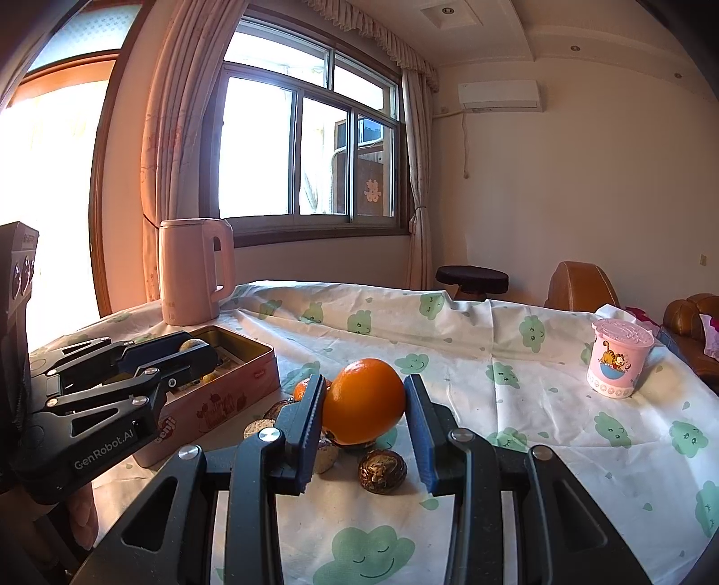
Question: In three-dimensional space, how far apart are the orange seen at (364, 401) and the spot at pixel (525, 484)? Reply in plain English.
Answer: In the real scene, the orange seen at (364, 401) and the spot at pixel (525, 484) are separated by 6.6 cm, point to point.

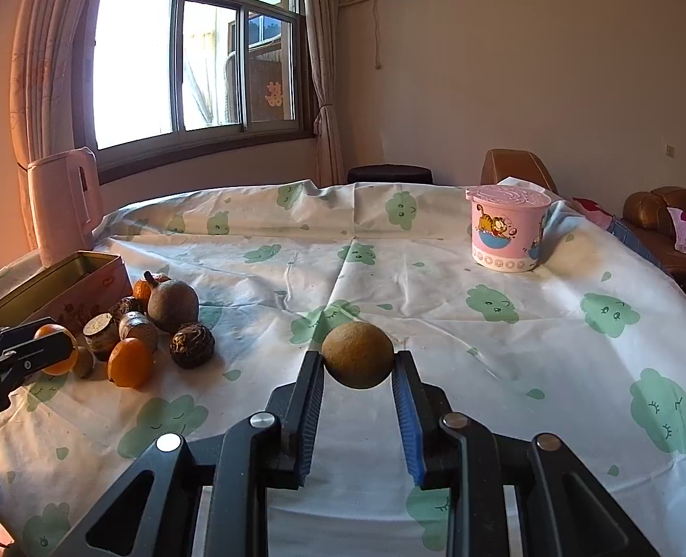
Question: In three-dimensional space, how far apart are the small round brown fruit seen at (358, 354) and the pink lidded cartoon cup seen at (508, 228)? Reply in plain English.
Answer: In the real scene, the small round brown fruit seen at (358, 354) and the pink lidded cartoon cup seen at (508, 228) are separated by 26.6 cm, point to point.

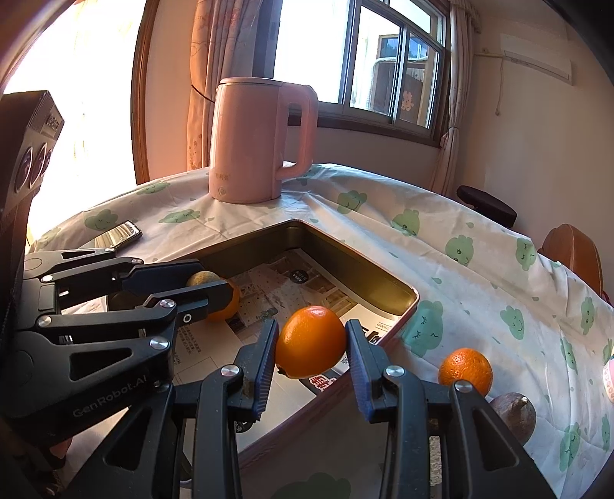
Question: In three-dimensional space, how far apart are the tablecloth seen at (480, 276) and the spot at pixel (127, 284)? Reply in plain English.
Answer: In the real scene, the tablecloth seen at (480, 276) and the spot at pixel (127, 284) are separated by 37.5 cm, point to point.

